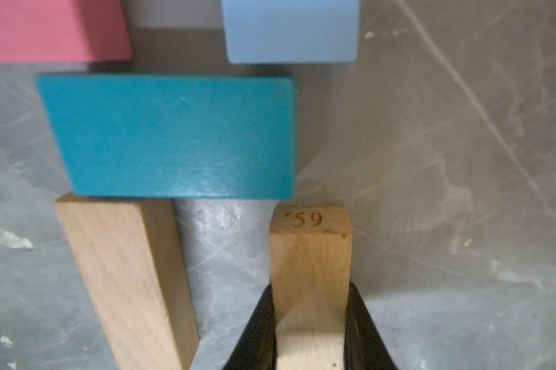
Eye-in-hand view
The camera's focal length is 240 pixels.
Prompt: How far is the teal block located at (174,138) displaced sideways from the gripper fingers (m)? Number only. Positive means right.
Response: -0.03

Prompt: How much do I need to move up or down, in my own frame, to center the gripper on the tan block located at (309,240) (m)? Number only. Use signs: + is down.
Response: -0.04

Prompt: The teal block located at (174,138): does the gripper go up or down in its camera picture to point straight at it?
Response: up

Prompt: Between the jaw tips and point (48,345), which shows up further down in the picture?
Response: point (48,345)

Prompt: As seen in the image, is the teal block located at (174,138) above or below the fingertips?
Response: above

